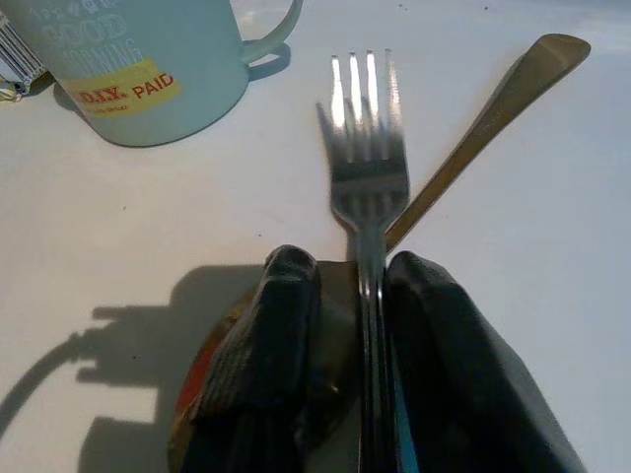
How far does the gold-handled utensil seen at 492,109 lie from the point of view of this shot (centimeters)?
roughly 15.3 cm

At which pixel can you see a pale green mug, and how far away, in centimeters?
138,64, 14.0 cm

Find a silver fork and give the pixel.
367,168

